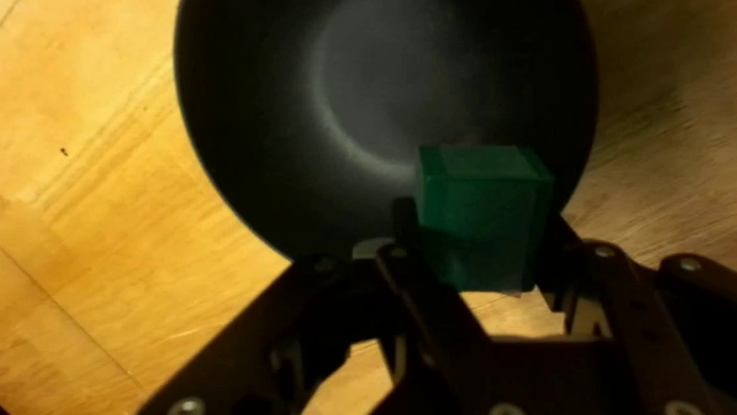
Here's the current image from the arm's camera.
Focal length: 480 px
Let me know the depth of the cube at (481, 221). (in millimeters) 137 mm
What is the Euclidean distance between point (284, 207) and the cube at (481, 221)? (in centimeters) 14.4 cm
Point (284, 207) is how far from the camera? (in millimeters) 259 mm
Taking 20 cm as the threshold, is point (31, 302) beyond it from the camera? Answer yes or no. yes
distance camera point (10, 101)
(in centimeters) 33.3 cm
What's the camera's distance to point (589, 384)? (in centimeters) 8.3 cm
